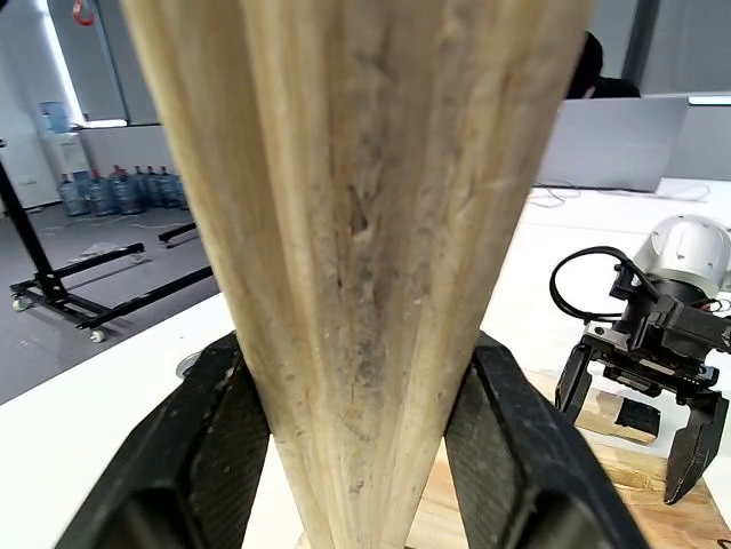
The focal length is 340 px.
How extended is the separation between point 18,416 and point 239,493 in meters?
0.400

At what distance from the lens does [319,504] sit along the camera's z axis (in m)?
0.094

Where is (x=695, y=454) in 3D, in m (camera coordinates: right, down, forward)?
(0.204, 0.097, 0.212)

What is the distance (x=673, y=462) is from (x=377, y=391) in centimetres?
28.0

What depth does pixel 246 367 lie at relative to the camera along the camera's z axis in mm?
69

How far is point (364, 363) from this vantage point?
61 millimetres

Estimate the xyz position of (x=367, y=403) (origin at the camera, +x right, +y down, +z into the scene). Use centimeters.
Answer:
(0.0, 2.0, 6.7)

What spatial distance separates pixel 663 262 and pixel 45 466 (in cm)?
51.2

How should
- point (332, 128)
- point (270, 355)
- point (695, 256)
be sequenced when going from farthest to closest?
1. point (695, 256)
2. point (270, 355)
3. point (332, 128)

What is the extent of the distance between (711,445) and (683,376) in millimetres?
44

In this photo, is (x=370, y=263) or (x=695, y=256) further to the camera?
(x=695, y=256)

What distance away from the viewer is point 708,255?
0.259 m

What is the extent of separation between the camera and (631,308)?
0.257 m

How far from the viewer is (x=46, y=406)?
330mm

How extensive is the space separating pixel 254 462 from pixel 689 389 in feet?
0.949

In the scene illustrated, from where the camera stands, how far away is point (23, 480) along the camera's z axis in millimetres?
263

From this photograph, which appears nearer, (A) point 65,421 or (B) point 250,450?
(B) point 250,450

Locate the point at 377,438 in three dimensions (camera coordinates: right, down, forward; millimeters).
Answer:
(2, 30, 73)

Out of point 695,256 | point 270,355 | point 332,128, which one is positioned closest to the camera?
point 332,128

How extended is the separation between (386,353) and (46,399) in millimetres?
432

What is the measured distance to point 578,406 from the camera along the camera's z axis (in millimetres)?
267

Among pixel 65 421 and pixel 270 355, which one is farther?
pixel 65 421

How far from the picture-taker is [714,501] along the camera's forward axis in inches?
8.70
